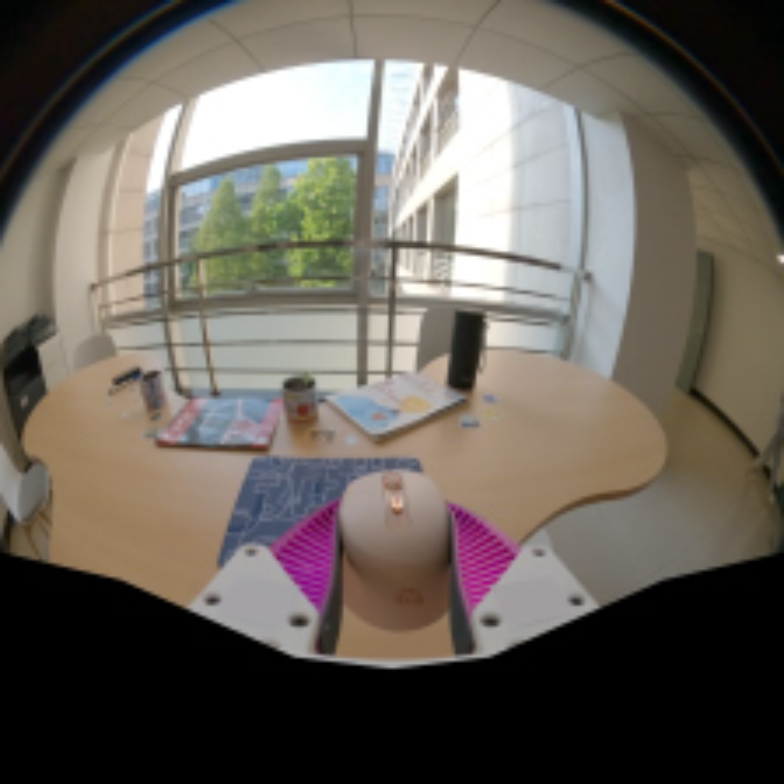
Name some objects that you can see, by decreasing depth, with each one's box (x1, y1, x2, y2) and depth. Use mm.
- white chair: [416, 304, 455, 371], 1514 mm
- black cylindrical speaker: [448, 312, 486, 388], 756 mm
- red and blue magazine: [158, 399, 284, 452], 598 mm
- small potted plant: [284, 371, 318, 424], 596 mm
- dark blue mouse pad: [217, 455, 420, 567], 439 mm

